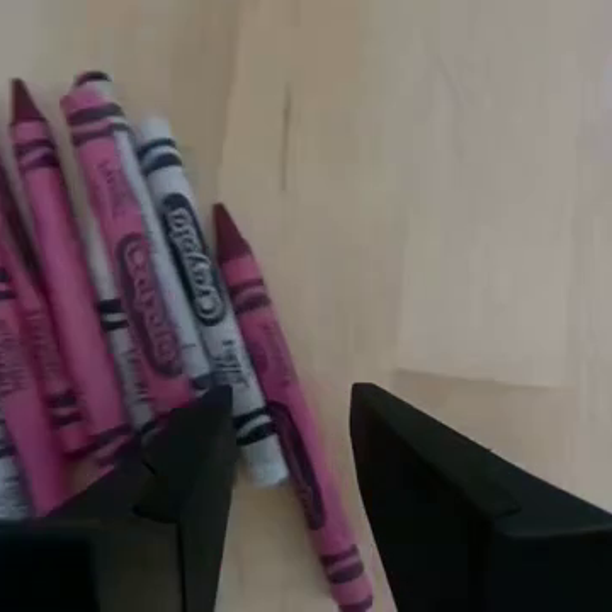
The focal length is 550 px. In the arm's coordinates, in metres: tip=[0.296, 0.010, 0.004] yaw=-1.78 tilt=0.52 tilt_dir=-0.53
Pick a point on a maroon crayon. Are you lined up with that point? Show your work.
Maroon crayon: pixel (89, 359)
Going straight down, the gripper lands at: (290, 401)
Gap right in the image ~ -0.041 m
Gap up in the image ~ 0.008 m
Image right, in the arm's axes = (cos(yaw), sin(yaw)) = (cos(-1.78), sin(-1.78)) = (-0.208, -0.978)
Image up, in the arm's axes = (-sin(yaw), cos(yaw)) = (0.978, -0.208)
Move = gap right * image right + gap up * image up = -0.041 * (-0.208, -0.978) + 0.008 * (0.978, -0.208) = (0.016, 0.038) m
New position = tip + move = (0.296, 0.010) + (0.016, 0.038) = (0.312, 0.048) m
Distance to move = sqrt(0.016**2 + 0.038**2) = 0.041 m
Lined up (within 0.02 m)? 0.041 >= 0.02, so no
